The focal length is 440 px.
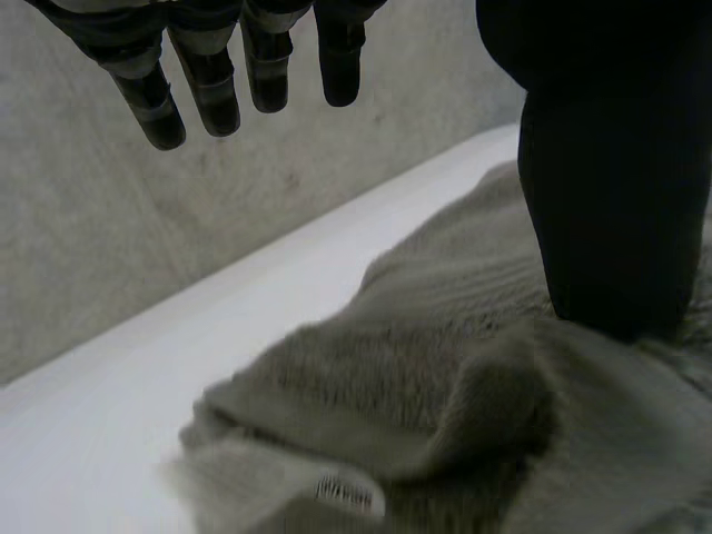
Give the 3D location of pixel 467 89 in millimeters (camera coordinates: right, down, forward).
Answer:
(225, -368, 883)

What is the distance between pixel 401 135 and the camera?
2.622ft

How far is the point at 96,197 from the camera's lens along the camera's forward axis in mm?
546

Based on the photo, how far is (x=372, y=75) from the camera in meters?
0.76

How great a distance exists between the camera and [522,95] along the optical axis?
3.204ft

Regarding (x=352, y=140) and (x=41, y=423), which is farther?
(x=352, y=140)

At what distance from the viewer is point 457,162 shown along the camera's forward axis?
0.73m

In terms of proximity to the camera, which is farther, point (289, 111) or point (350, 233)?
point (289, 111)

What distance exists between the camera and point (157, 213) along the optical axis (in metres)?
0.59

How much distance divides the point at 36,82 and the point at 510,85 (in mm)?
861

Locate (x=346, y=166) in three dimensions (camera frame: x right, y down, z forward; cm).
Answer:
(-1.8, -17.7, 74.0)

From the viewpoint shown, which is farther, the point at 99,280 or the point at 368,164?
the point at 368,164

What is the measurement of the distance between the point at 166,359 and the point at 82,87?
36.3cm

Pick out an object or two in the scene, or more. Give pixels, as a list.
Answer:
- towel (446,402)
- small white label (344,490)

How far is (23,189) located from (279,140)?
0.34 meters

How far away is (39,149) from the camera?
1.676 feet

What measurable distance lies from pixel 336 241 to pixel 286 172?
7.41 inches

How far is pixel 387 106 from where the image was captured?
77.8 centimetres
